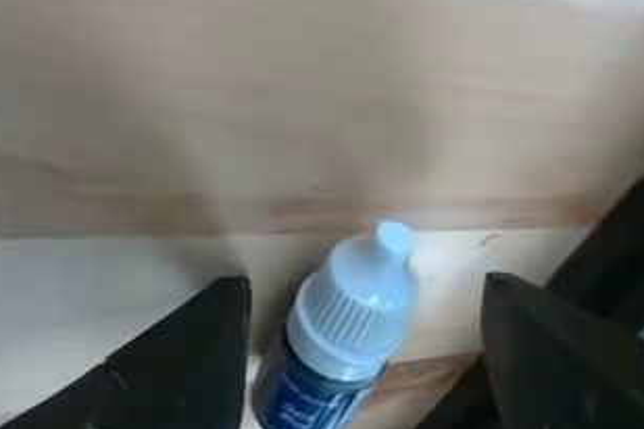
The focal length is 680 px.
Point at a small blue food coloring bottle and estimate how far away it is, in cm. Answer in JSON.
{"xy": [328, 359], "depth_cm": 10.7}
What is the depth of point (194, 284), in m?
0.107
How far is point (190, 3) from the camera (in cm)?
7.3
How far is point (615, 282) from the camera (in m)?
0.144
